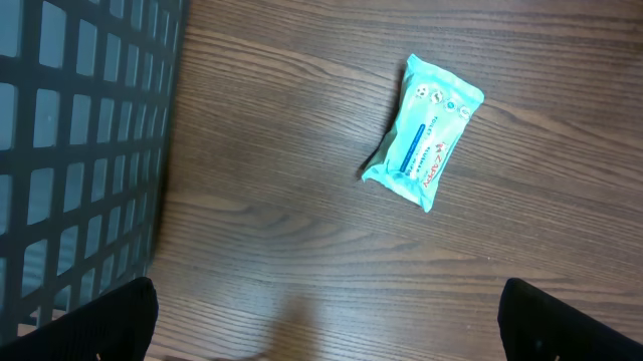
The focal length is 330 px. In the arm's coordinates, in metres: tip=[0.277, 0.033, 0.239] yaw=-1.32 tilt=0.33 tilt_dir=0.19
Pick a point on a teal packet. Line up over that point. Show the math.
Teal packet: pixel (440, 100)
Going straight down, the gripper lands at: (317, 183)
Error right in the picture ≈ 0.114 m
Error up in the picture ≈ 0.082 m
Picture right, in the arm's axes = (cos(yaw), sin(yaw)) = (cos(-1.32), sin(-1.32)) = (0.248, -0.969)
Picture up, in the arm's axes = (-sin(yaw), cos(yaw)) = (0.969, 0.248)
Move = error right · picture right + error up · picture up = 0.114 · (0.248, -0.969) + 0.082 · (0.969, 0.248) = (0.108, -0.090) m
Goal = tip + move = (0.277, 0.033) + (0.108, -0.090) = (0.385, -0.057) m
Length of the move = √(0.108² + (-0.090)²) = 0.141 m
Lined up before moving (within 0.02 m)? 0.141 ≥ 0.02, so no
